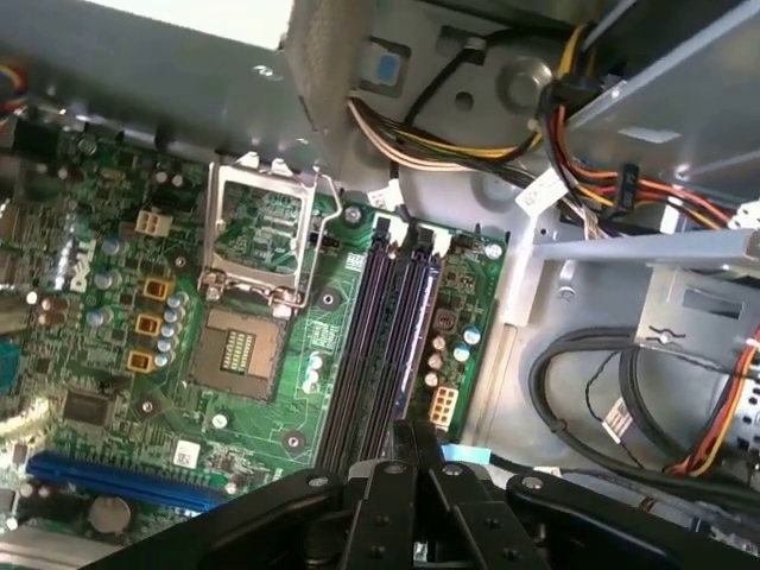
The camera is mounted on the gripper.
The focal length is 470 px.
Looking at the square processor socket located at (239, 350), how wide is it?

~4.1 centimeters

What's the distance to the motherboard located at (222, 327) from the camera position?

~23.1 centimeters

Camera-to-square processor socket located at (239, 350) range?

~23.5 centimeters

